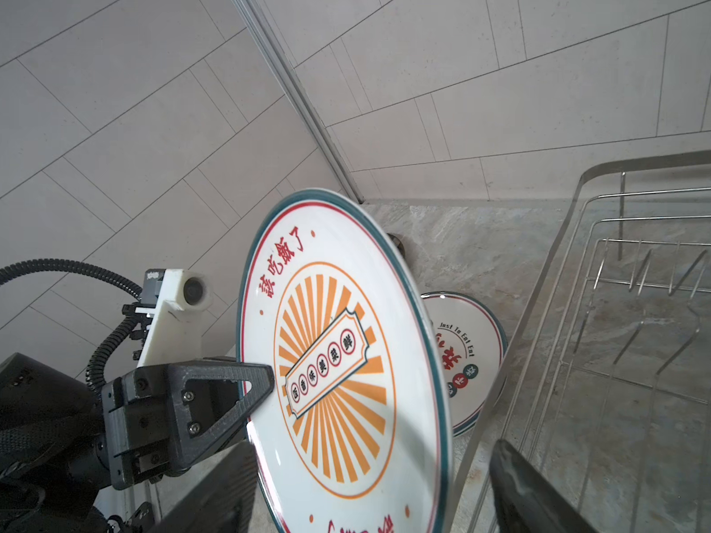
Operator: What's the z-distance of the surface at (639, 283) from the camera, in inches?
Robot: 12.9 in
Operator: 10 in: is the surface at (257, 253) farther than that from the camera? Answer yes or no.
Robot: no
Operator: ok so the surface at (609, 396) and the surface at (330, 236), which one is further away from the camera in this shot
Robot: the surface at (609, 396)
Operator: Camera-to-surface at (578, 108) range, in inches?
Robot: 16.0 in
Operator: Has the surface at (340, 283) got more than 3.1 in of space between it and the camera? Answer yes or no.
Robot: yes
